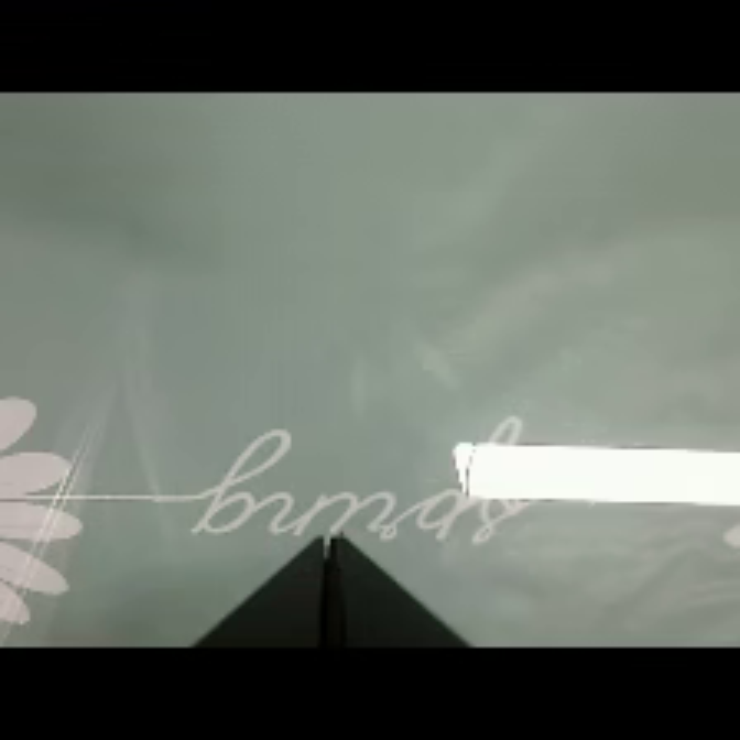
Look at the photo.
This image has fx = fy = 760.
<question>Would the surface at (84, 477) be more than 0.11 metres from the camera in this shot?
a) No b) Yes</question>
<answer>b)</answer>
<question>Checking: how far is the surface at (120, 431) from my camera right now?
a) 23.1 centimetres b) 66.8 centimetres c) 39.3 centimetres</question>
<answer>a)</answer>
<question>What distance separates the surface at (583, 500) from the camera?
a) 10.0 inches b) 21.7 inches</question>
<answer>a)</answer>
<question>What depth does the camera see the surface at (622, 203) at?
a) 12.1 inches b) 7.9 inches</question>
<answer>b)</answer>
